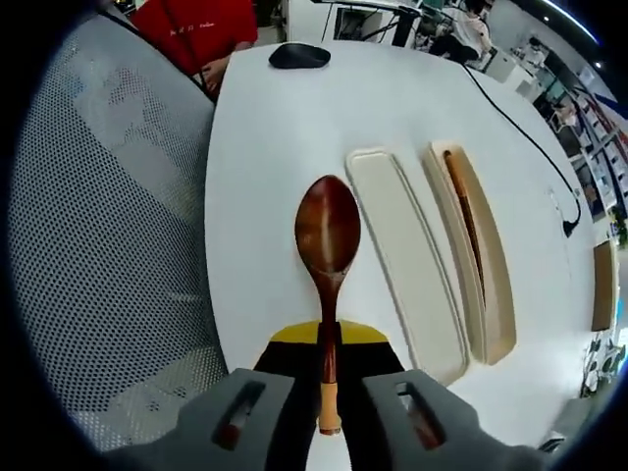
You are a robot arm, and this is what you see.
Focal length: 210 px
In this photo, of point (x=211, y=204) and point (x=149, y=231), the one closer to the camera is point (x=149, y=231).
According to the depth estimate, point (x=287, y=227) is one hundred sixty-nine millimetres from the camera.
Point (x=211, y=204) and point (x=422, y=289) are two hundred two millimetres apart.
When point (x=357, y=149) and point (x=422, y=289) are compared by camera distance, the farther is point (x=357, y=149).
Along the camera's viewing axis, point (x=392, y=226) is one hundred seventy-five millimetres out.
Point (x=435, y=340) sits one hundred forty-three millimetres from the camera.
